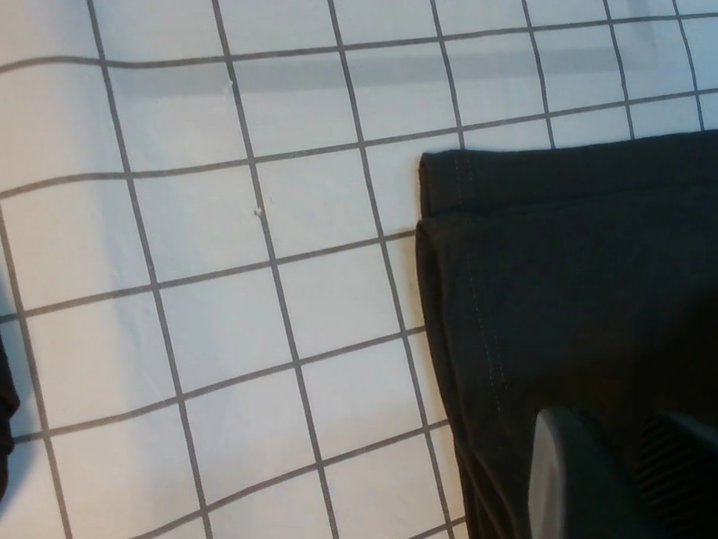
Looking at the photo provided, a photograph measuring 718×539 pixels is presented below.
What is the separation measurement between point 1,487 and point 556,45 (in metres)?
0.28

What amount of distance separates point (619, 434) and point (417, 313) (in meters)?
0.11

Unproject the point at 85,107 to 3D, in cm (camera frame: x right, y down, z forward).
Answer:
(-8.8, -5.2, 22.9)

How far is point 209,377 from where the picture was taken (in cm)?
24.6

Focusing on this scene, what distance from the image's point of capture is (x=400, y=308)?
0.923 ft

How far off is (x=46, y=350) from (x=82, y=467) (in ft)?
0.13

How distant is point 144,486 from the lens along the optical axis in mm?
232

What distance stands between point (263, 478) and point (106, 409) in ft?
0.20

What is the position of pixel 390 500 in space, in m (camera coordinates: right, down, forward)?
(0.012, 0.089, 0.271)

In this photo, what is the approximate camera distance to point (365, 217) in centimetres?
27.8

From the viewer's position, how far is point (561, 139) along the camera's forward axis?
1.055 ft

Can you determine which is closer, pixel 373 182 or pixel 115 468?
pixel 115 468

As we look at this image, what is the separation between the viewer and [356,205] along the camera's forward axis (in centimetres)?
27.8

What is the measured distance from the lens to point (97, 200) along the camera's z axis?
0.747 feet

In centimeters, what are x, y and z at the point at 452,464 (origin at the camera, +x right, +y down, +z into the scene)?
(3.7, 7.8, 28.4)

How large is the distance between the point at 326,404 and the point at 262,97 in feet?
0.38

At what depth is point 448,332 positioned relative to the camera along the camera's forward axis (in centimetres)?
28.3

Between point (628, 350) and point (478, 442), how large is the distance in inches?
3.40

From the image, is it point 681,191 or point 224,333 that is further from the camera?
point 681,191

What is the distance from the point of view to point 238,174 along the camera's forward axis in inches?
10.18

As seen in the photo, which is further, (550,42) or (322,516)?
(550,42)
